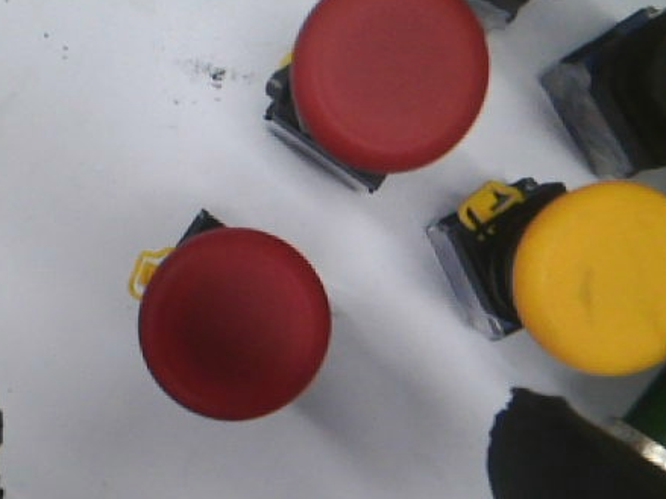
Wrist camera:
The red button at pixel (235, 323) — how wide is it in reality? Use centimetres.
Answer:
Probably around 3.8 cm.
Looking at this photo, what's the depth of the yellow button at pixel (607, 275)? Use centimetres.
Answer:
14.7 cm or so.
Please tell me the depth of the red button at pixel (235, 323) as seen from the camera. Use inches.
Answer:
Its depth is about 5.8 in.
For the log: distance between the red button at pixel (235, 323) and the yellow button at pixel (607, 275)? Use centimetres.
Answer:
Approximately 7.3 cm.
